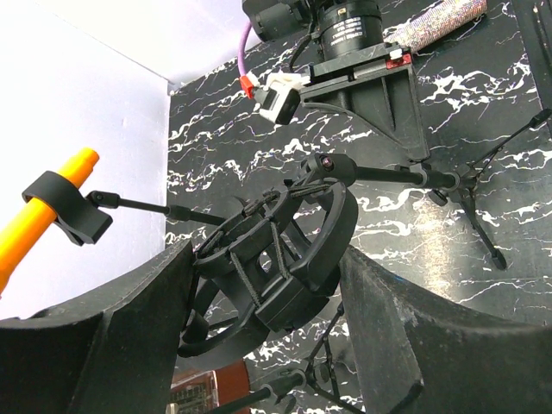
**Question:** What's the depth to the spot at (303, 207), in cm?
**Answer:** 57.1 centimeters.

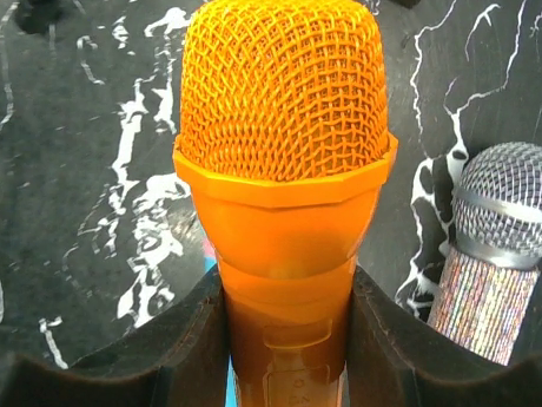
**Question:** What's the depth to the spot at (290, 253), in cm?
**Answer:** 9.3 centimeters.

